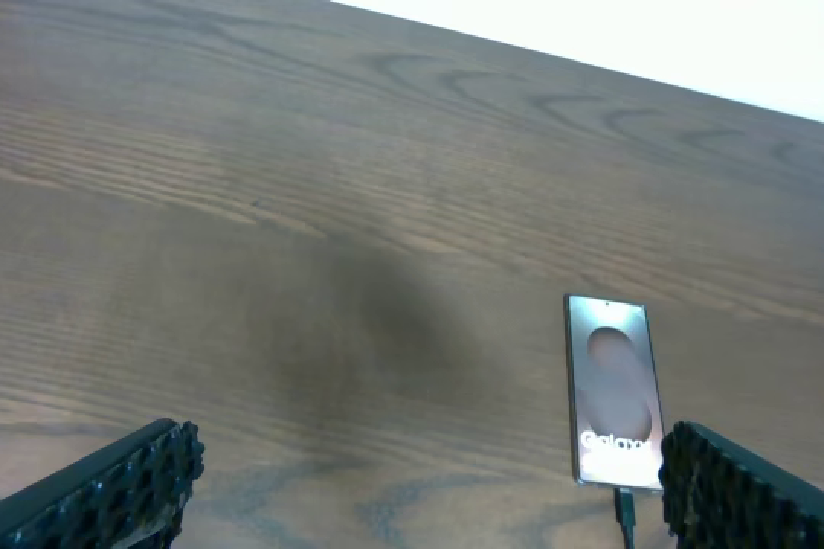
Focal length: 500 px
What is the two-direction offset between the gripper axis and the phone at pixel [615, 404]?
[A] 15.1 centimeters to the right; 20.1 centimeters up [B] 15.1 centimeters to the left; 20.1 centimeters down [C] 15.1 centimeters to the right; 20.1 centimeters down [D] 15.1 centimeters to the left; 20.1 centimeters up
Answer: C
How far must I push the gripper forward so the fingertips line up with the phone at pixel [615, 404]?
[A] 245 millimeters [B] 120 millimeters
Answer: A
